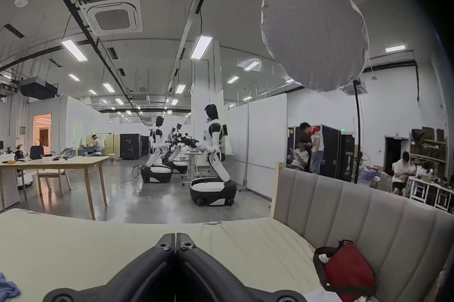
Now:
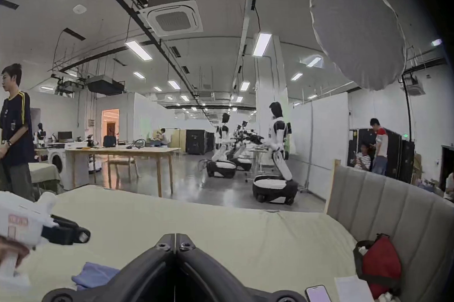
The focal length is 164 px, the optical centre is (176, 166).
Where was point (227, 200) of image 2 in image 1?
[166, 209]
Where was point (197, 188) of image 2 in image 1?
[134, 196]
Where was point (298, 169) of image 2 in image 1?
[235, 168]
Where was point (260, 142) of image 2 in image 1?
[195, 145]
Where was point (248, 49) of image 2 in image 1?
[186, 52]
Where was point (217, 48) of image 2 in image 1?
[155, 50]
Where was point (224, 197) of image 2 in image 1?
[163, 205]
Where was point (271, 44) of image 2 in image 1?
[211, 48]
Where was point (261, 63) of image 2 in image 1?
[199, 66]
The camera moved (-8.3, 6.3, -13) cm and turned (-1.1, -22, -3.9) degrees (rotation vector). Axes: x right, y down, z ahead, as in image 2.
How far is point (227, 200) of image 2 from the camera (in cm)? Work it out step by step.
Same point in image 1: (166, 209)
Lens distortion: small
Without the rotation = (166, 209) rotated by (1.1, 22, 3.9) degrees = (228, 209)
Disparity in y = 209 - 200 = 9 px, too small to triangulate
Depth ~ 240.5 cm
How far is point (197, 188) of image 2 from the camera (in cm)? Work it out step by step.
Same point in image 1: (134, 196)
Lens distortion: small
Without the rotation = (134, 196) rotated by (1.1, 22, 3.9) degrees = (196, 191)
Disparity in y = 191 - 188 = 3 px, too small to triangulate
Depth ~ 308.5 cm
